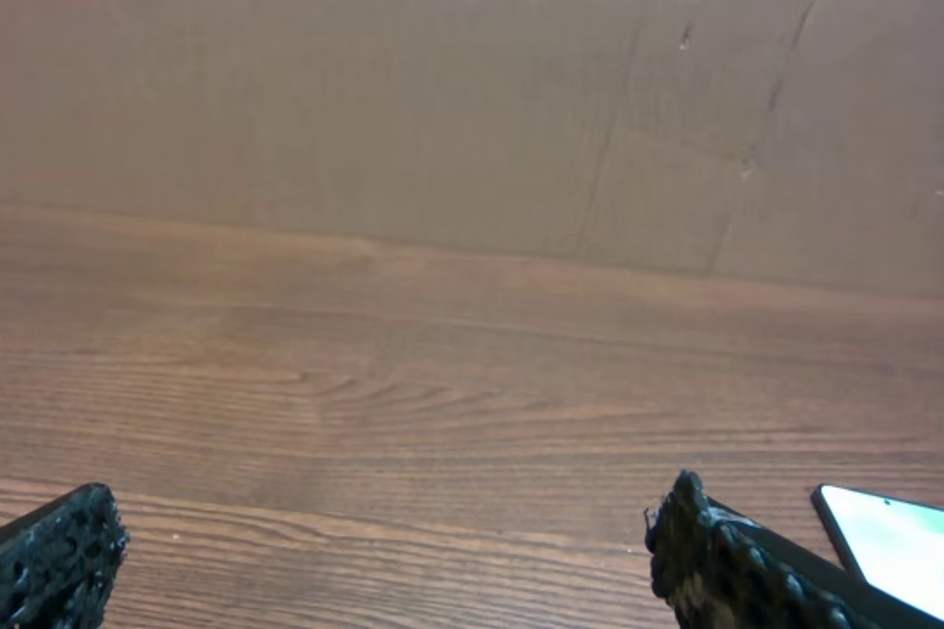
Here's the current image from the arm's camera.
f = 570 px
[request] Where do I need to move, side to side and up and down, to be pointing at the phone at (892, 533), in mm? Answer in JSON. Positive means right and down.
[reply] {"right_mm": 271, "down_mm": 171}
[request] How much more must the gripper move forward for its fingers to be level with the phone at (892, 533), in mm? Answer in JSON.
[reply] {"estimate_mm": 154}
